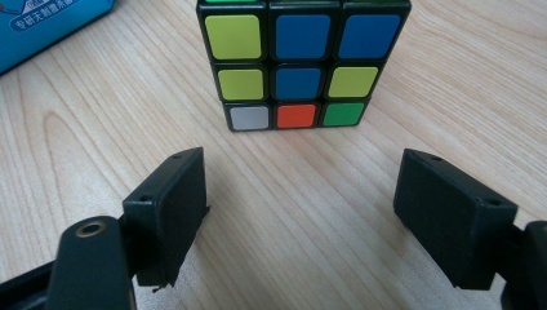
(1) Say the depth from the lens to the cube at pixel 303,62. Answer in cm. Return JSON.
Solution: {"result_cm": 8.6}
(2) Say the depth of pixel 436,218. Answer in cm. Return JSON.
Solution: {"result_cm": 7.3}
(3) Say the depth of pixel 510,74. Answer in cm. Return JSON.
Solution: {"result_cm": 13.4}
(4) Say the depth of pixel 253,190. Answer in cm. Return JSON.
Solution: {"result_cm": 10.7}
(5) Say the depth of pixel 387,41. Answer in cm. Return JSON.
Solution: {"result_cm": 7.7}
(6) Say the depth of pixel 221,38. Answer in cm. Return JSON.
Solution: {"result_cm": 7.5}
